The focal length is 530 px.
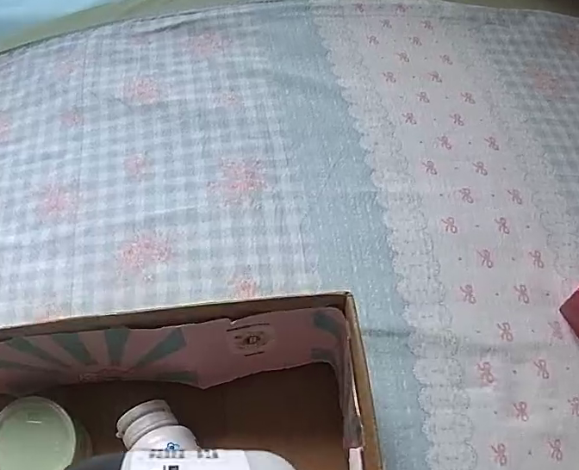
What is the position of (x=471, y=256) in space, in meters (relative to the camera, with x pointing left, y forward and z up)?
(-0.148, 0.414, -0.010)

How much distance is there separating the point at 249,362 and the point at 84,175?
257 mm

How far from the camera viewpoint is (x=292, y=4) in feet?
1.950

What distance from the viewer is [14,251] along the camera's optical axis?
436 mm

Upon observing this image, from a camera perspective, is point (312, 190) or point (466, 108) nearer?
point (312, 190)

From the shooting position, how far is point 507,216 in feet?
1.424

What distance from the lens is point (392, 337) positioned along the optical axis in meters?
0.381

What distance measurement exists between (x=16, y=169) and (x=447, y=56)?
0.469 meters

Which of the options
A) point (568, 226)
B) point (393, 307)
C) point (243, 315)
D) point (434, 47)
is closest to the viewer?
point (243, 315)

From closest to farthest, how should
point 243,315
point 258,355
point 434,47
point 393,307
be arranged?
point 243,315, point 258,355, point 393,307, point 434,47

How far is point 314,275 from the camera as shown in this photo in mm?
408

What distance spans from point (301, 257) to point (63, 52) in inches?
16.01

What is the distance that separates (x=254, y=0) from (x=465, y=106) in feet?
0.911

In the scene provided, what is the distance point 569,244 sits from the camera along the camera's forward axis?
42.1cm

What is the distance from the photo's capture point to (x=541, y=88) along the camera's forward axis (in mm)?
523

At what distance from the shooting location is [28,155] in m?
0.503

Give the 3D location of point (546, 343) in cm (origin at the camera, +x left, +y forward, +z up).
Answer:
(-20.5, 37.7, -6.9)

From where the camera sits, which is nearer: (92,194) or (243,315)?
(243,315)

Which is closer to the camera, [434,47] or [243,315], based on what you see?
[243,315]

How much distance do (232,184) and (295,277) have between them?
4.16 inches

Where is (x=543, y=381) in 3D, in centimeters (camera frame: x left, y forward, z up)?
(-19.8, 36.1, -9.5)

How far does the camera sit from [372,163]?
46.6cm

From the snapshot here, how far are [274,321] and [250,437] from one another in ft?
0.311
